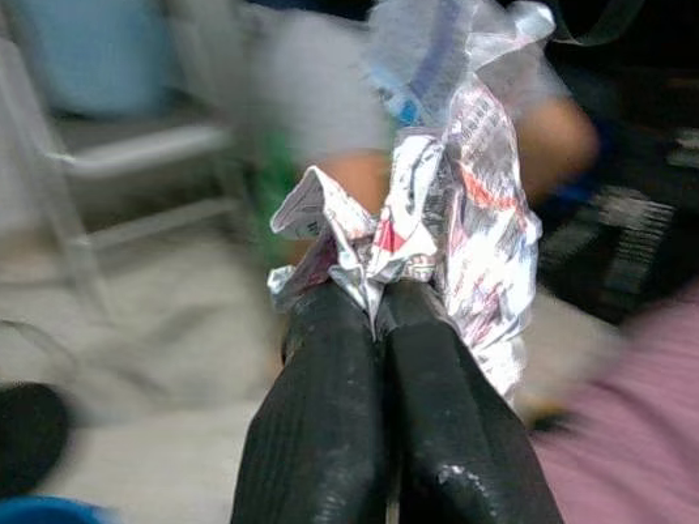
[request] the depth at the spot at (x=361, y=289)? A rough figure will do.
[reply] 83mm.
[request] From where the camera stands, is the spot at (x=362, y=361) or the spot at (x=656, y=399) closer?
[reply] The spot at (x=362, y=361).
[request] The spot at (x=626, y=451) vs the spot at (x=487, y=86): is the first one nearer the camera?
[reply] No.
